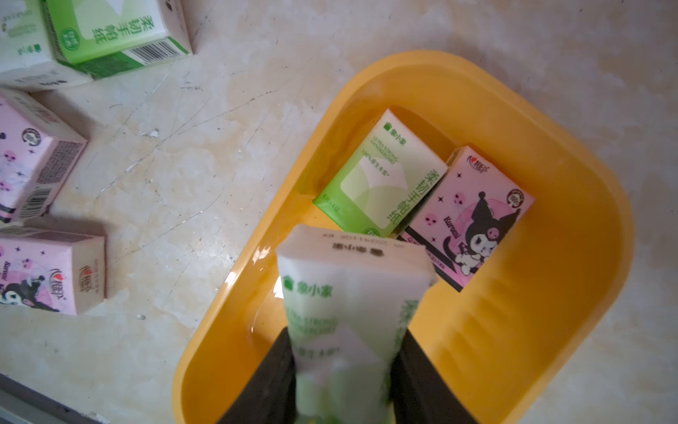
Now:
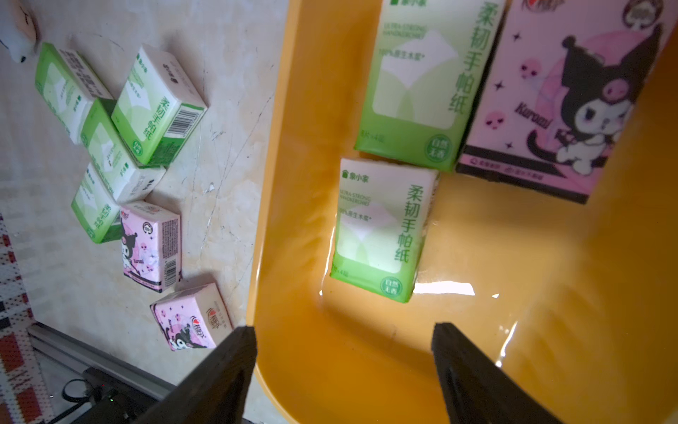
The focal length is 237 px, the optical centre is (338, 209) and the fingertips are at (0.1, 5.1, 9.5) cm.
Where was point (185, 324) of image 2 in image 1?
[36, 275]
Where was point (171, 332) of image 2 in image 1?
[3, 279]
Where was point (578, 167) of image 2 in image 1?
[463, 269]
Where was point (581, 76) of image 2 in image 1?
[481, 217]
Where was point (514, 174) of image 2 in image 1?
[430, 258]
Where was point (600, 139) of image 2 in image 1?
[478, 257]
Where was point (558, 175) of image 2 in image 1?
[452, 269]
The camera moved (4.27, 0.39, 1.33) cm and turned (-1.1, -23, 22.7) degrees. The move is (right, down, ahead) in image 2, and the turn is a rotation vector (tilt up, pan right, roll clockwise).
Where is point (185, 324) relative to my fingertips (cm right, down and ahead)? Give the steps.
In image 1: (36, 275)
Lens distortion: small
Corrected for the turn = (36, 275) rotated by (1.1, 23, -22.7) degrees = (237, 317)
Disparity in x = 237 - 185 = 52 px
Pixels from centre = 237 - 338 = -101 px
Depth = (focal length * move right - pixels from centre * move ahead) / disparity = (237 * 4.27 - (-101) * 1.33) / 52 = (1011.99 - (-134.33)) / 52 = 1146.32 / 52 = 22.0 cm
Right of the camera ≈ -14.3 cm
Down from the camera ≈ 9.9 cm
Offset = (right, down, depth) - fingertips = (-14.3, 9.9, 22.0) - (0.1, 5.1, 9.5) = (-14.4, 4.8, 12.5) cm
Between the fingers? no
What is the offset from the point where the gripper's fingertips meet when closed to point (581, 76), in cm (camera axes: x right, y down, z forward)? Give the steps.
In image 1: (481, 217)
Lens distortion: small
Corrected for the turn = (481, 217) rotated by (1.1, 23, -22.7) degrees = (648, 109)
Disparity in x = 648 - 581 = 67 px
Pixels from centre = 648 - 338 = 310 px
Depth = (focal length * move right - pixels from centre * move ahead) / disparity = (237 * 4.27 - 310 * 1.33) / 67 = (1011.99 - 412.3) / 67 = 599.69 / 67 = 9.0 cm
Right of the camera ≈ 9.3 cm
Down from the camera ≈ -4.7 cm
Offset = (right, down, depth) - fingertips = (9.3, -4.7, 9.0) - (0.1, 5.1, 9.5) = (9.2, -9.8, -0.5) cm
Between the fingers? no
